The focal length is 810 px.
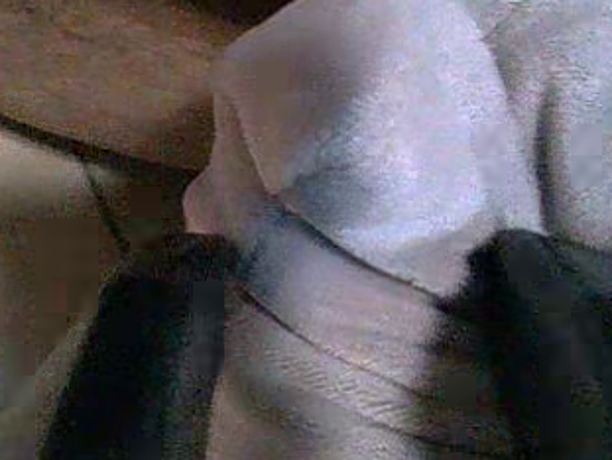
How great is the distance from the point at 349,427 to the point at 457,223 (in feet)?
0.09

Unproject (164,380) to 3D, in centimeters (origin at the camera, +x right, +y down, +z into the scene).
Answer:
(-1.2, 1.3, 7.0)

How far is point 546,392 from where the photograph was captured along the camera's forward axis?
7.9 centimetres

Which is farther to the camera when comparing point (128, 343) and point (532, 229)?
point (532, 229)

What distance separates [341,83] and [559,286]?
0.03m

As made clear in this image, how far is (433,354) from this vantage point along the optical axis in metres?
0.10

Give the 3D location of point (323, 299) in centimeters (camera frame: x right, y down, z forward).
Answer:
(0.2, 0.9, 9.9)

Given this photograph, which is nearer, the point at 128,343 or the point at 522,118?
the point at 128,343

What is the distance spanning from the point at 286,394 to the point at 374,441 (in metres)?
0.01

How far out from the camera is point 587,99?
3.85 inches

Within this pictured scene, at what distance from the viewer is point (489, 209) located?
0.10 meters

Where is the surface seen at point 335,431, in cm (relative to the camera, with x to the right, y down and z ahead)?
(0.4, 2.5, 9.8)

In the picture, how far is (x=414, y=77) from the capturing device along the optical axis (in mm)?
95

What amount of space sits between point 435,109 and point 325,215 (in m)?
0.02

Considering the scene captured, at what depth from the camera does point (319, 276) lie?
9.8 centimetres

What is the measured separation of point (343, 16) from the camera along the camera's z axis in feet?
0.32

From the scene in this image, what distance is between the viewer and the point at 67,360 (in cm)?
7.1

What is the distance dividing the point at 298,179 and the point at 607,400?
0.04m

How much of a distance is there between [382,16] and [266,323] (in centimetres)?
4.1

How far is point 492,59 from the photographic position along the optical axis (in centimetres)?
10.3
